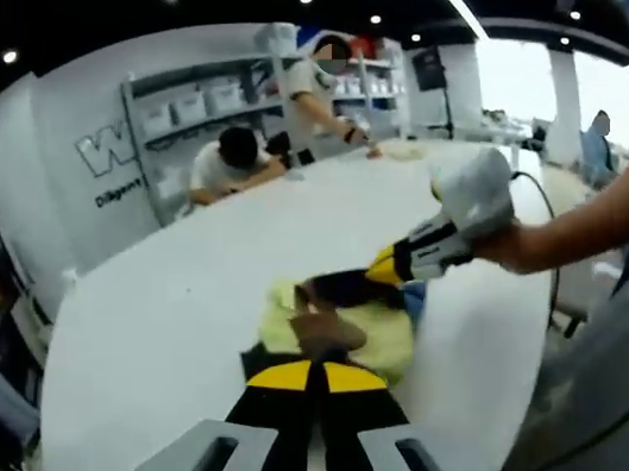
**Question:** Give an estimate of the distance between pixel [436, 238] and pixel [404, 206]. Use m. Digits only.
**Answer:** 0.43

**Question:** Give an estimate of the distance between pixel [455, 363] and pixel [507, 132]. Use m. Digits only.
**Answer:** 3.45

**Question:** Give an estimate of the distance between pixel [246, 88] and pixel [338, 92]. Use m. Digits only.
**Answer:** 1.21

**Question:** How far is pixel [404, 206] from where the picture was taken in m? Digits only.
**Answer:** 0.68

